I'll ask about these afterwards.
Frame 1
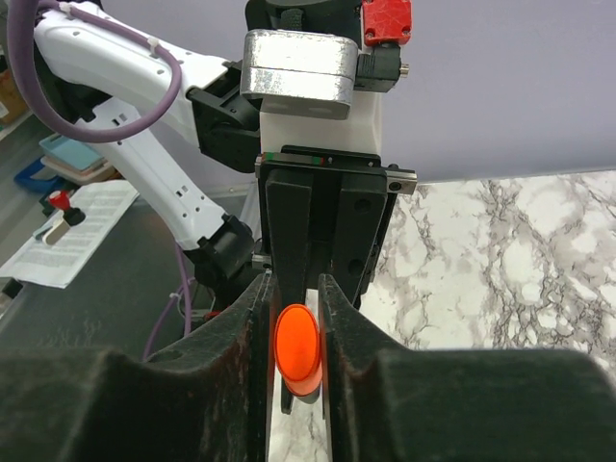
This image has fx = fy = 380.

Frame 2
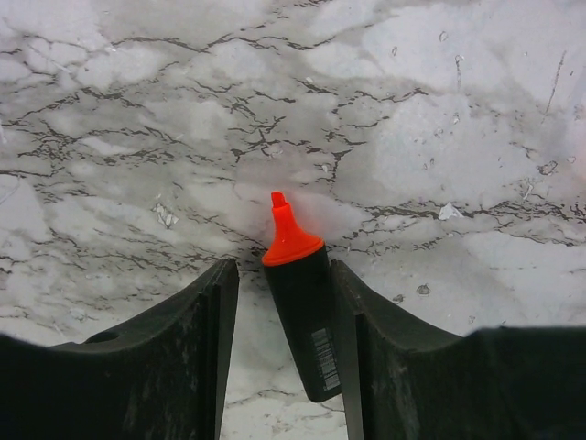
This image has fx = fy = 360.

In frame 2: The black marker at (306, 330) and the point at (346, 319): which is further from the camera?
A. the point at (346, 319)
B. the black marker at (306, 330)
B
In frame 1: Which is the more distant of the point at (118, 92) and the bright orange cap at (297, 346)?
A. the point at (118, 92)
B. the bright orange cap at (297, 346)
A
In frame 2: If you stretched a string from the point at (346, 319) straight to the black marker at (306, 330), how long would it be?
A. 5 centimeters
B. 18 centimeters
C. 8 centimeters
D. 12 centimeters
A
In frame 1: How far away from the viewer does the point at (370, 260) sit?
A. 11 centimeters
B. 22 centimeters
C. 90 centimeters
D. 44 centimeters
B
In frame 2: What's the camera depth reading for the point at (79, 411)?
5 centimeters
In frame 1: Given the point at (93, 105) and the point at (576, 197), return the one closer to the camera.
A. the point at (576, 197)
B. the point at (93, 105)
B
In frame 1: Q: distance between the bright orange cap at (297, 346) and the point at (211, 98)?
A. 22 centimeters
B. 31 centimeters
A
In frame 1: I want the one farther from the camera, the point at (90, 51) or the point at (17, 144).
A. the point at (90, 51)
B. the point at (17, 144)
B
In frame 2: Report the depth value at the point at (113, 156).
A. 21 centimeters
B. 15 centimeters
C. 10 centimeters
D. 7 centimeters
B
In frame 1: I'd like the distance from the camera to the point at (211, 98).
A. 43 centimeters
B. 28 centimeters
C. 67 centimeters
B
